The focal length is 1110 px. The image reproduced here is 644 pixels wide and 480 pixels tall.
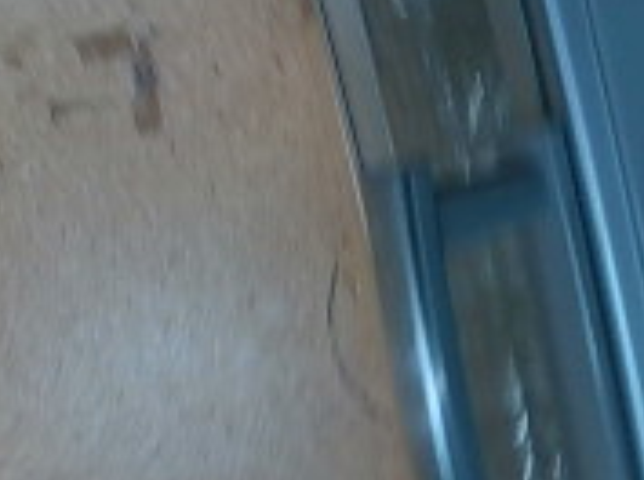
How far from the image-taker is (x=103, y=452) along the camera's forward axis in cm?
50.9

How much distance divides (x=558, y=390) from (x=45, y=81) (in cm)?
29.2

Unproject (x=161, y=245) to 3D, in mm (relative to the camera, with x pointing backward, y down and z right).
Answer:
(-502, 3, -71)

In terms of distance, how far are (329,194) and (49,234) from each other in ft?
0.405

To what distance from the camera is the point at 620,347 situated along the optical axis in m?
0.271

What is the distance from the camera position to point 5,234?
0.497 m

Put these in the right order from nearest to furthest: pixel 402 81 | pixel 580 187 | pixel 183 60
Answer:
pixel 580 187 → pixel 402 81 → pixel 183 60

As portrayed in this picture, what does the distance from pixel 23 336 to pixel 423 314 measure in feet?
0.965

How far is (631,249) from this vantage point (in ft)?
0.878

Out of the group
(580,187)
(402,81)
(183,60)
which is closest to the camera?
(580,187)

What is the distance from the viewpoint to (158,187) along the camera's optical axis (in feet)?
1.641

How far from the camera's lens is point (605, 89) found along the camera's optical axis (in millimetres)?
264

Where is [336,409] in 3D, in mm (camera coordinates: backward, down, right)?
(-515, 79, 7)

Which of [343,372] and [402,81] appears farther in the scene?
[343,372]

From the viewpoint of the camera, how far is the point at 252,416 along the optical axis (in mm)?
512

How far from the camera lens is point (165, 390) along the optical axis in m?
0.508

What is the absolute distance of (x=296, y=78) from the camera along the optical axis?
500mm

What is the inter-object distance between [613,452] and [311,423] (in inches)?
10.00

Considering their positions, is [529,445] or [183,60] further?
[183,60]

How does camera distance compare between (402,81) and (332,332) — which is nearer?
(402,81)

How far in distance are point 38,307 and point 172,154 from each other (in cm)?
8.9

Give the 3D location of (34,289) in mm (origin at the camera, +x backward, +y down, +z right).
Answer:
(-500, 22, -125)

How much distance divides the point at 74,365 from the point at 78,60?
134mm
